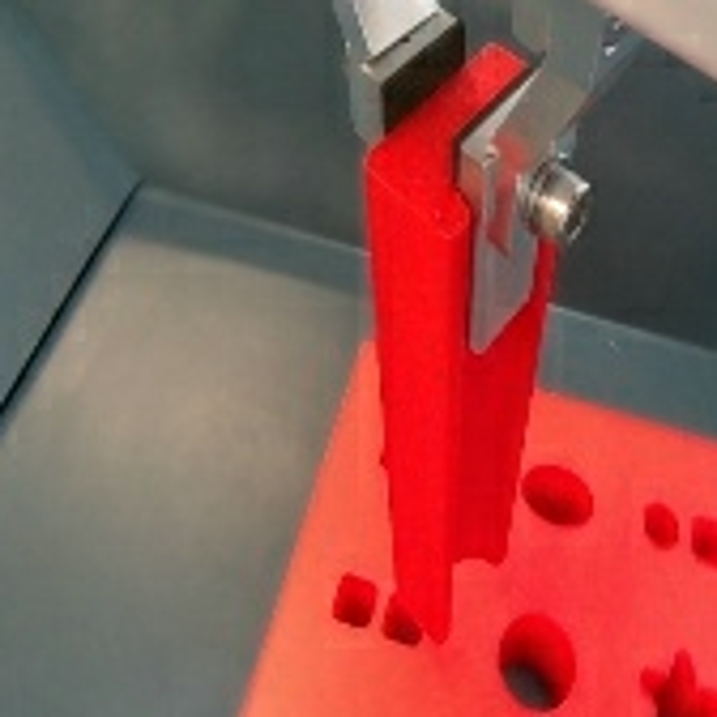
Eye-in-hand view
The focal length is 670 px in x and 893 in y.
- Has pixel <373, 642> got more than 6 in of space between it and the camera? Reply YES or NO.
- YES.
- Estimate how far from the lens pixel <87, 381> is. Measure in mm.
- 445 mm.
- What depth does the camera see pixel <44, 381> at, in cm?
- 45 cm.
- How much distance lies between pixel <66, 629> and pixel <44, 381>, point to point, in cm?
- 14 cm.
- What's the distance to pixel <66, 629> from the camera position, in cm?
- 36 cm.
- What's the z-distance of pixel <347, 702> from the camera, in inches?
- 11 in.
